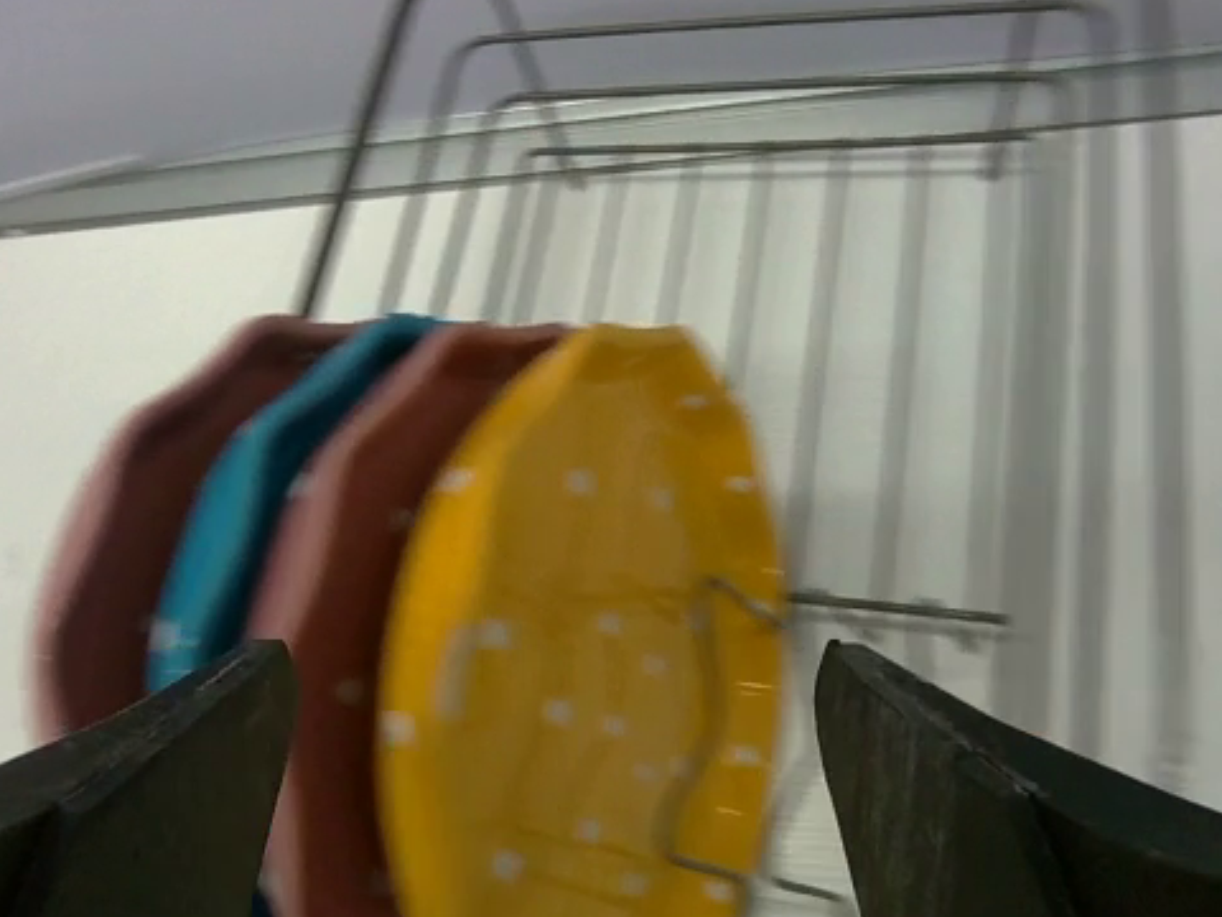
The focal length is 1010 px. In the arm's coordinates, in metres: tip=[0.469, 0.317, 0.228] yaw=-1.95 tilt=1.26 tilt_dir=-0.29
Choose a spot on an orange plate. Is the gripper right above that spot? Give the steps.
Orange plate: at (584, 732)
Going straight down, the gripper lands at: (724, 808)
Error right in the image ≈ -0.024 m
Error up in the image ≈ 0.011 m
Image right, in the arm's axes = (cos(yaw), sin(yaw)) = (cos(-1.95), sin(-1.95)) = (-0.370, -0.929)
Image up, in the arm's axes = (-sin(yaw), cos(yaw)) = (0.929, -0.370)
Move = error right × image right + error up × image up = -0.024 × (-0.370, -0.929) + 0.011 × (0.929, -0.370) = (0.019, 0.018) m
New position = tip + move = (0.469, 0.317) + (0.019, 0.018) = (0.488, 0.335) m
Length of the move = √(0.019² + 0.018²) = 0.026 m
Lined up (within 0.02 m)? 0.026 ≥ 0.02, so no
